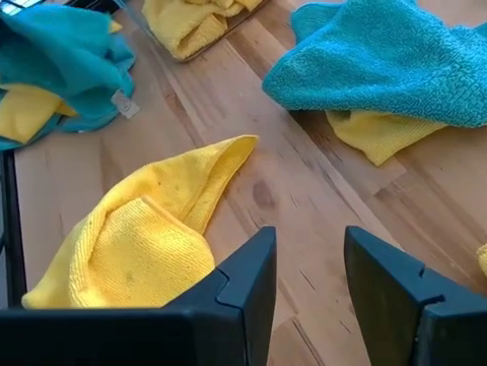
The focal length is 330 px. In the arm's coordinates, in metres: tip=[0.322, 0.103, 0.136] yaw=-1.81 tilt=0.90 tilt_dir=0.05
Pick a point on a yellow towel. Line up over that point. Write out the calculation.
Yellow towel: pixel (136, 244)
Spot straight below the gripper: (368, 302)
Gap right in the image ≈ -0.167 m
Gap up in the image ≈ 0.045 m
Image right, in the arm's axes = (cos(yaw), sin(yaw)) = (cos(-1.81), sin(-1.81)) = (-0.237, -0.972)
Image up, in the arm's axes = (-sin(yaw), cos(yaw)) = (0.972, -0.237)
Move = gap right × image right + gap up × image up = -0.167 × (-0.237, -0.972) + 0.045 × (0.972, -0.237) = (0.083, 0.152) m
New position = tip + move = (0.322, 0.103) + (0.083, 0.152) = (0.405, 0.255) m
Distance to move = √(0.083² + 0.152²) = 0.173 m
Lined up already (within 0.02 m)? 0.173 ≥ 0.02, so no
